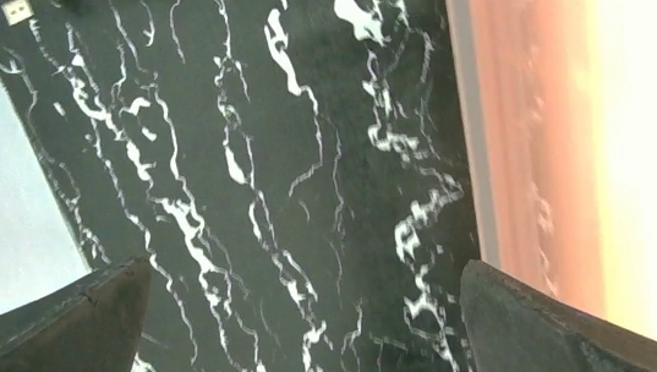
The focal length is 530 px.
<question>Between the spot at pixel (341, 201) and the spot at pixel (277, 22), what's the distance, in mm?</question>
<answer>121 mm.</answer>
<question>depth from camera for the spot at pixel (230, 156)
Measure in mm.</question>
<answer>359 mm.</answer>
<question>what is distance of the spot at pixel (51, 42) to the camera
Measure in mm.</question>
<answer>355 mm.</answer>
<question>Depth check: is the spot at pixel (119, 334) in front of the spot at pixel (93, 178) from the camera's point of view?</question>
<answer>Yes.</answer>
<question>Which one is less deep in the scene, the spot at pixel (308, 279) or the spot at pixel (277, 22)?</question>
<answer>The spot at pixel (277, 22).</answer>
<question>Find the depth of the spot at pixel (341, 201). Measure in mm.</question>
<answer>355 mm.</answer>
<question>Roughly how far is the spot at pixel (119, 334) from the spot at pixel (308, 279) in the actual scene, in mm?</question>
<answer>259 mm.</answer>
